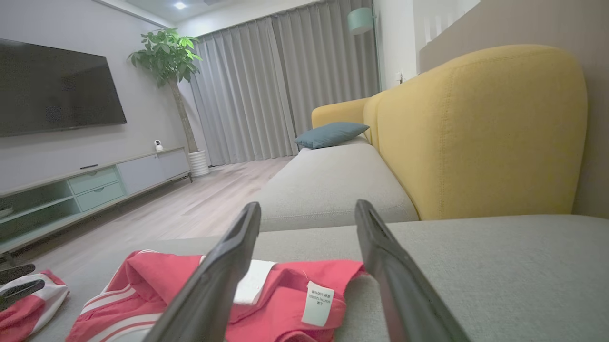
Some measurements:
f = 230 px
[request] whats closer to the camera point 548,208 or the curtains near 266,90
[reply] point 548,208
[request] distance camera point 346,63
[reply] 341.9 centimetres
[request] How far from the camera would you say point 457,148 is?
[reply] 49.6 centimetres
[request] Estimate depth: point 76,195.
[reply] 184.4 centimetres
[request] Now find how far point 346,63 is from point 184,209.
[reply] 296.8 centimetres
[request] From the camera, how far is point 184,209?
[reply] 204.7 centimetres
